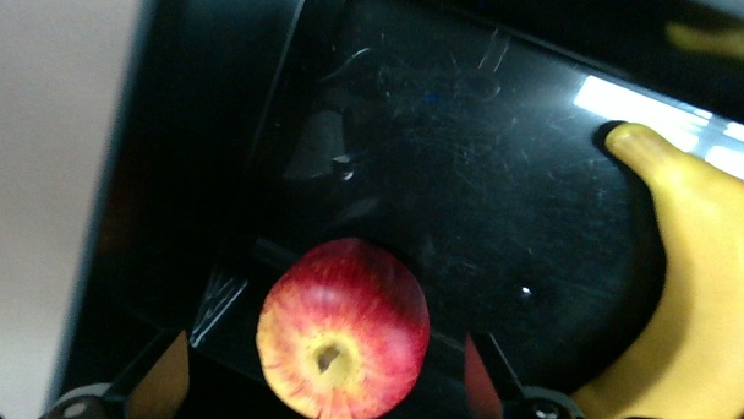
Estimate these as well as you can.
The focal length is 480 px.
* **sideways move to the banana at [679, 375]:** 13.8 cm right
* **sideways move to the apple at [343, 326]:** 0.6 cm right
* **tool tip to the banana at [679, 375] along axis:** 2.0 cm
* **range to the apple at [343, 326]:** 16.7 cm
* **Vertical end effector aim correction toward the apple at [343, 326] (wrist cam):** up
